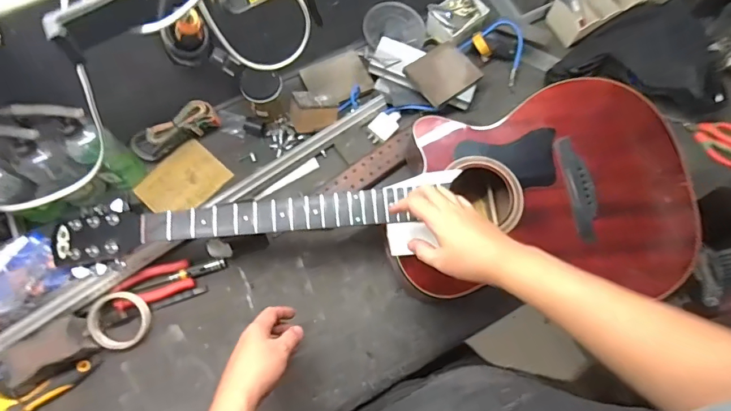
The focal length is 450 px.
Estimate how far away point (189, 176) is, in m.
0.796
